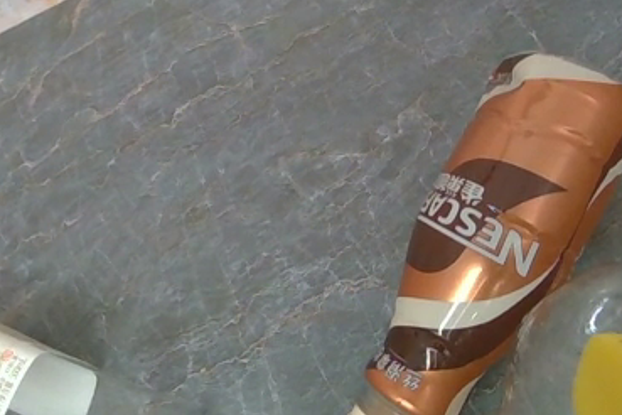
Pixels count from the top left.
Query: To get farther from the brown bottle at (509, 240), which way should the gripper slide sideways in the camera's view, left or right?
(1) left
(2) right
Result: 1
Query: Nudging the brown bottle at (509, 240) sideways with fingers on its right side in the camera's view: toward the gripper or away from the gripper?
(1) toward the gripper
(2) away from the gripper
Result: 1
